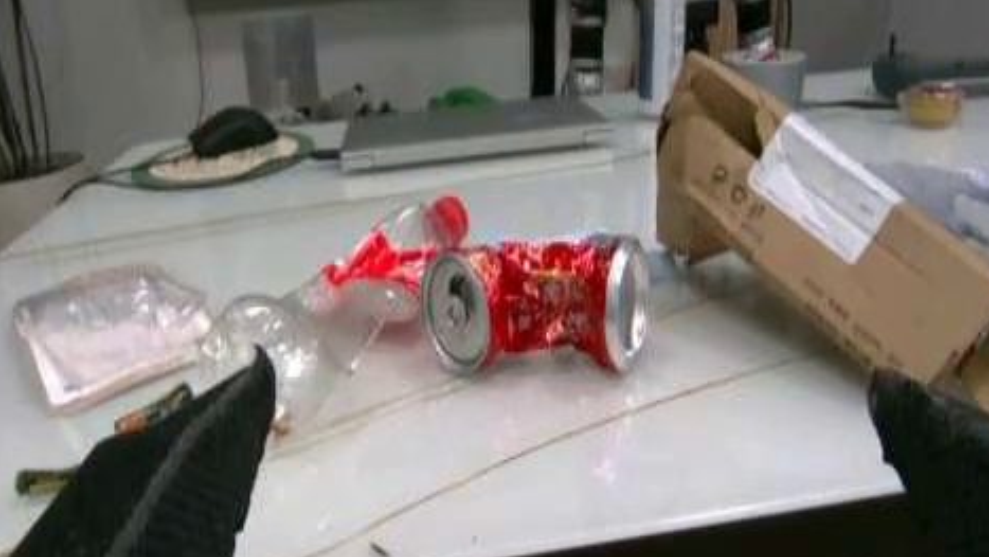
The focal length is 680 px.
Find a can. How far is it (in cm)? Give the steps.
Location: (511, 297)
Opposite edges: (424, 306), (647, 303)
Span in the image = √((647 - 424)² + (306 - 303)²) = 223 px
Real span ≈ 12.9 cm
Distance = focal length × real span / span in the image = 680 × 12.9 / 223 = 39.3 cm
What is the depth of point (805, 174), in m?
0.394
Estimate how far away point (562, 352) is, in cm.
41.2
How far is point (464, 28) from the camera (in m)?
2.552
